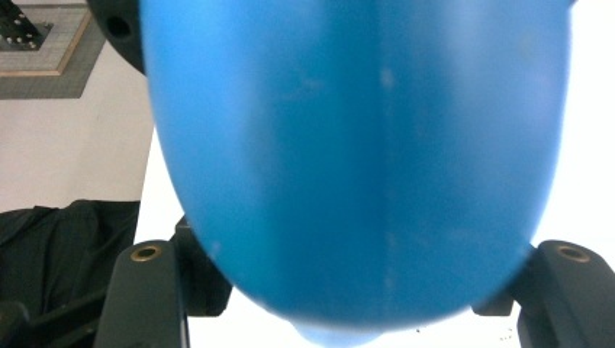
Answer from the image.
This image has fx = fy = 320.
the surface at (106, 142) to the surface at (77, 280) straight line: 91.4 centimetres.
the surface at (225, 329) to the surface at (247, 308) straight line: 1.8 centimetres.
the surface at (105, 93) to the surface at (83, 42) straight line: 35.4 centimetres.
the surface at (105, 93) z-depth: 118.1 centimetres.
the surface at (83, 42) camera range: 133.3 centimetres.
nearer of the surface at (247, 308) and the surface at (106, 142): The surface at (247, 308).
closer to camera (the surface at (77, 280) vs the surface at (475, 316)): The surface at (475, 316).
